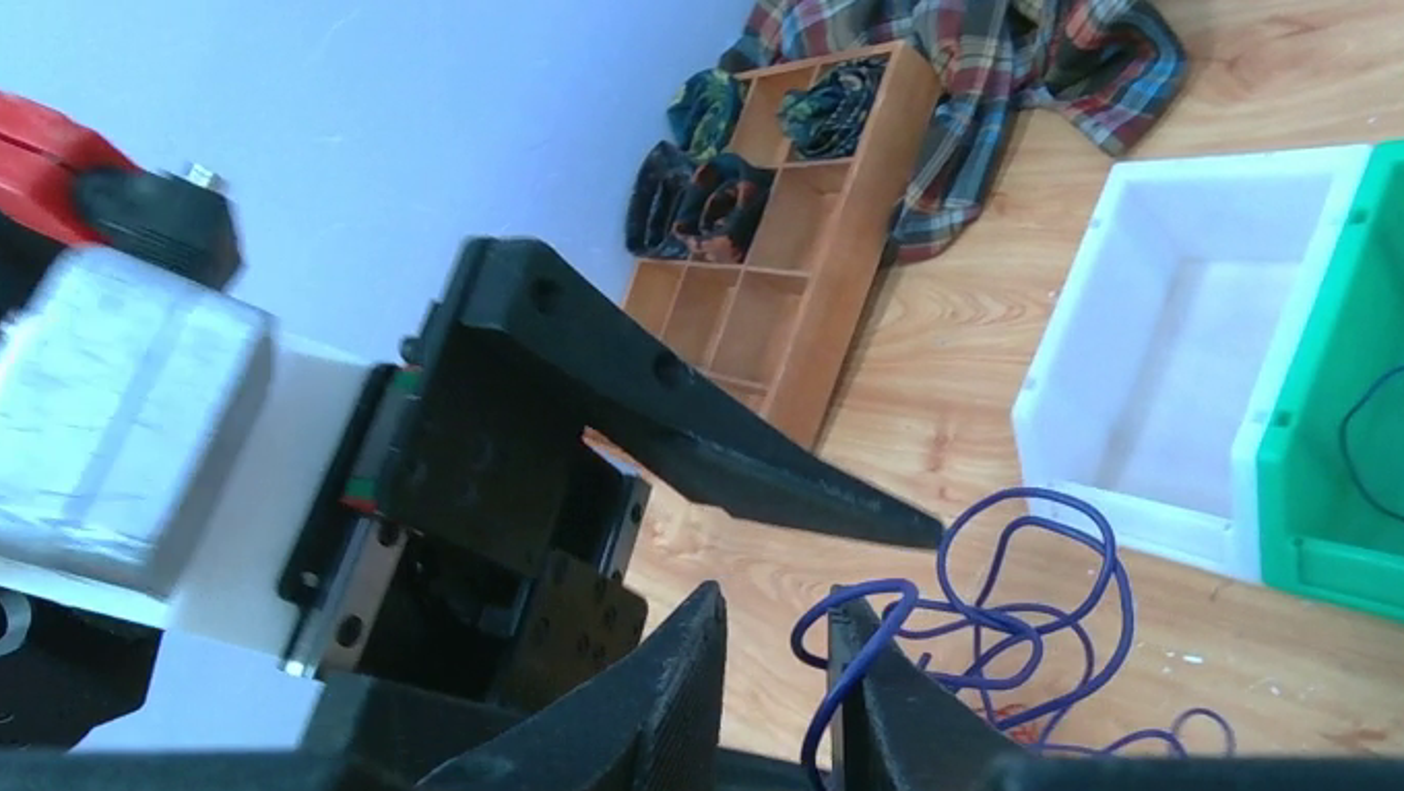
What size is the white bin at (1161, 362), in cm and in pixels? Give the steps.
True size ~ 18.4 cm
Opposite edges: (1123, 543), (1223, 157)
Apparent size = sqrt((1223 - 1123)**2 + (543 - 157)**2) = 399 px
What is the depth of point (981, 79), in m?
0.593
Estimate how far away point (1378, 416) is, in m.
0.391
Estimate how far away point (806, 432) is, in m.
0.633
